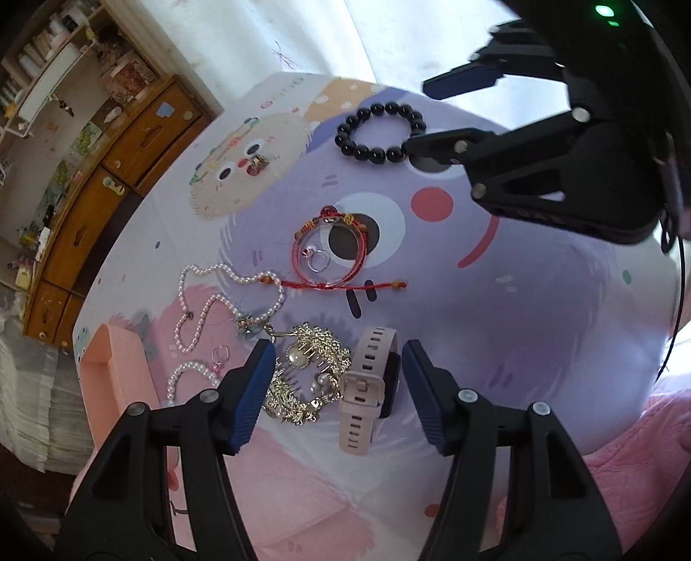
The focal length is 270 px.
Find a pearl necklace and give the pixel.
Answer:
(207,302)

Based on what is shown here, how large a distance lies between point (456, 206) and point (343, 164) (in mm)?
113

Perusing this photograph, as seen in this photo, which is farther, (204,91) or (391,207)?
(204,91)

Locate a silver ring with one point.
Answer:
[320,261]

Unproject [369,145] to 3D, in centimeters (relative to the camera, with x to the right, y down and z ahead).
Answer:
(3.0, -12.4, 23.9)

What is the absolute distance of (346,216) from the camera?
208 millimetres

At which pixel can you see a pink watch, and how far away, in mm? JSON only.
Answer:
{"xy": [367, 376], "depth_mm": 112}

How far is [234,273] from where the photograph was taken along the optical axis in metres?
0.23

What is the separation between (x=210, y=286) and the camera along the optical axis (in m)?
0.23

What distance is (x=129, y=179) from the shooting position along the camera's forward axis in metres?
0.63

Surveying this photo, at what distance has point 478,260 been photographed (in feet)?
0.56

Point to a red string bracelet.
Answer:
[298, 259]

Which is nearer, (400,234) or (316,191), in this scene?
(400,234)

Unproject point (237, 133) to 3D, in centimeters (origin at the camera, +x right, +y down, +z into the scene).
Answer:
(-14.6, -19.6, 32.5)

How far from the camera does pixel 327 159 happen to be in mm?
248

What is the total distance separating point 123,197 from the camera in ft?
2.11

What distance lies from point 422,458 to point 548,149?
0.623 ft

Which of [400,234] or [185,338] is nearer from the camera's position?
[400,234]

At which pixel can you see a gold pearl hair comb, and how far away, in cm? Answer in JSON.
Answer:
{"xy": [311, 371], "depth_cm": 17.9}

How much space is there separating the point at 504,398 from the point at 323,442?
12.6cm

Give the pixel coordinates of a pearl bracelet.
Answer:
(179, 369)

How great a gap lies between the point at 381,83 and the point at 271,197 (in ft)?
0.69

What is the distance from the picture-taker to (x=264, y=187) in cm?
26.0
